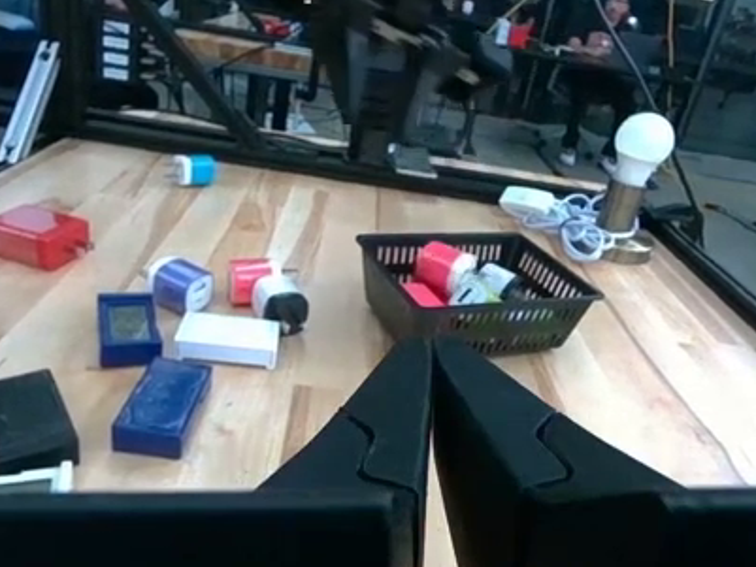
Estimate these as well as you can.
Determine the left-right offset of the red charger block at (36, 236) from the fingertips. Use a full sentence.
In the left-right direction, the red charger block at (36, 236) is displaced from the claw by 261 mm to the left.
Moving forward 200 mm along where it's aimed, does the hand stay short of the red charger block at (36, 236)? True or false?
true
For alignment with the blue block at (149, 428), would you move the gripper left or right? Use a full sentence.
With the gripper as reference, the blue block at (149, 428) sits to the left.
tcp to the blue block at (149, 428) along the approach axis, how far
Use a full sentence.
The forward distance from the fingertips along the gripper's pointing direction to the blue block at (149, 428) is 157 mm.
To aim the TCP right at the blue block at (149, 428), is that up or down in the image? Use a full sentence.
In the wrist camera frame, the gripper points at the blue block at (149, 428) by going down.
